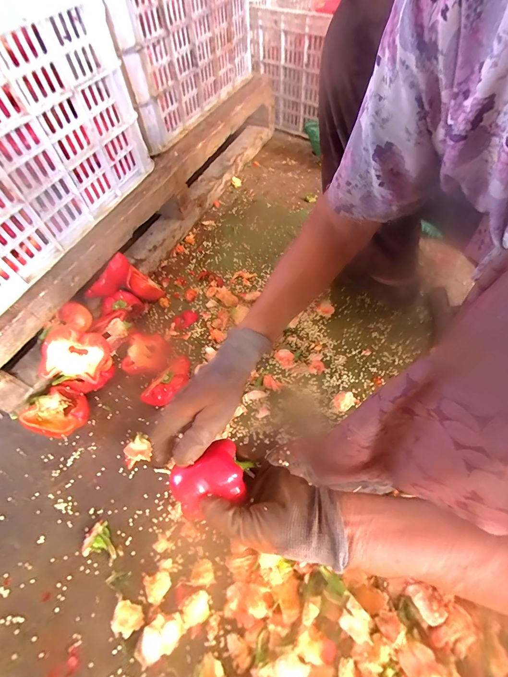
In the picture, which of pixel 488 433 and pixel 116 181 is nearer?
pixel 488 433

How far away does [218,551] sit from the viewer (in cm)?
40.6

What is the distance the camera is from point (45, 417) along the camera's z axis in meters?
0.467

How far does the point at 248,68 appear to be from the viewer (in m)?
0.849

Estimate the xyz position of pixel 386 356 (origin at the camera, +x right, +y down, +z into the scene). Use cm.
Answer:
(24.4, 3.4, 54.0)

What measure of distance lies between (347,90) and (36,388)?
0.639 metres

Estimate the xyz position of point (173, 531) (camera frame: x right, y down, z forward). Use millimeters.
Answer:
(-115, 276, 420)

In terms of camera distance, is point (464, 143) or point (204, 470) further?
point (204, 470)

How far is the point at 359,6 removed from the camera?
294mm

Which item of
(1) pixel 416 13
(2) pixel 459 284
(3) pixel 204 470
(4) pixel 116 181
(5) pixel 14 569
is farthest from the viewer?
(2) pixel 459 284

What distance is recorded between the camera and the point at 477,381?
4.37 inches

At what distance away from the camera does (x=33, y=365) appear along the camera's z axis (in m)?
0.534

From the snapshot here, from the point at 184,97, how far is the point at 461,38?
26.78 inches

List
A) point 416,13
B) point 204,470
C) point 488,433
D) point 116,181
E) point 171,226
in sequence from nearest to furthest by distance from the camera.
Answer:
point 488,433 → point 416,13 → point 204,470 → point 116,181 → point 171,226

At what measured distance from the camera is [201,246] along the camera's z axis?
732 mm

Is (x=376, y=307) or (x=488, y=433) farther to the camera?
(x=376, y=307)

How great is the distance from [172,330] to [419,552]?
0.502 m

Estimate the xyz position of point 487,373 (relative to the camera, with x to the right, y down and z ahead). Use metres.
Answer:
(0.085, 0.013, 0.106)

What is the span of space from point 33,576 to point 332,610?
40.0 cm

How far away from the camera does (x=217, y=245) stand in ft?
2.397

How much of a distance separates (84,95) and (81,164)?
9.6cm

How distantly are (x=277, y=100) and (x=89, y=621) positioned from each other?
132.4cm

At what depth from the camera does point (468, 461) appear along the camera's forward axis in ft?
0.424
